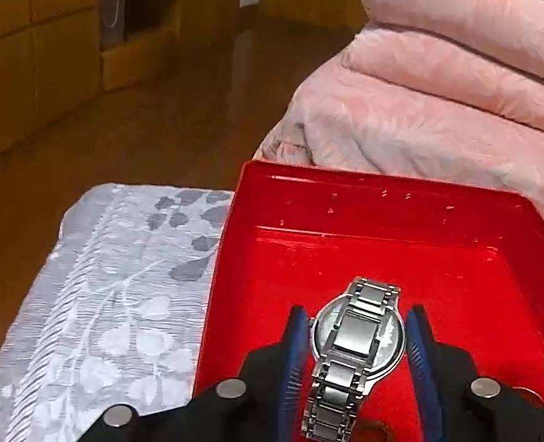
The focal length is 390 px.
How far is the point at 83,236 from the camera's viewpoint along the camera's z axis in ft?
1.00

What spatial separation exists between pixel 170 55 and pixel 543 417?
2.19 meters

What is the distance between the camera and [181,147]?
139.2 centimetres

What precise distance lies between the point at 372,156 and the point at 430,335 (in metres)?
0.63

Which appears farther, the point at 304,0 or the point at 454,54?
the point at 304,0

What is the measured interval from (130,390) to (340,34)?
3540 mm

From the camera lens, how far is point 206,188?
122.7 centimetres

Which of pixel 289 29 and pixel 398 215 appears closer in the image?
pixel 398 215

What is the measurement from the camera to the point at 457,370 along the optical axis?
7.8 centimetres

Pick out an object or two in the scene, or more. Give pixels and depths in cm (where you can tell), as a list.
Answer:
- red tray [389, 193]: 29.8 cm
- silver metal-band watch [353, 353]

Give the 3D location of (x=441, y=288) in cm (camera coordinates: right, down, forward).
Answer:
(13.5, 5.6, 28.7)

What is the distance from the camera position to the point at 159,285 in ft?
0.90

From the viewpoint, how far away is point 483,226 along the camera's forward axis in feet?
1.01

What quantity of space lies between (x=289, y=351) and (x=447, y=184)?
24.1 centimetres

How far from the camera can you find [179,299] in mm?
267

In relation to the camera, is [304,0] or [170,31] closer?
[170,31]

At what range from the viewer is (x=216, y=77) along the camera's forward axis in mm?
1962

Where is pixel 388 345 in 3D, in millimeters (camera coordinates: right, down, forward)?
(36, 41, 116)
